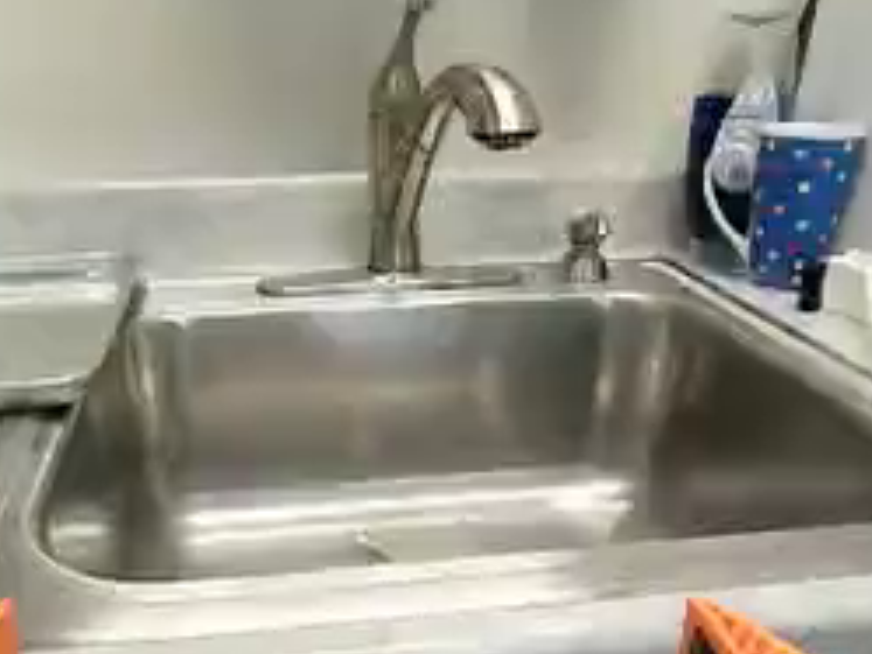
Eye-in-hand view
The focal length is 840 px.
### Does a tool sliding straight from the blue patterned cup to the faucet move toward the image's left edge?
Yes

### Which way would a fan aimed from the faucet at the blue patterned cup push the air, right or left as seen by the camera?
Right

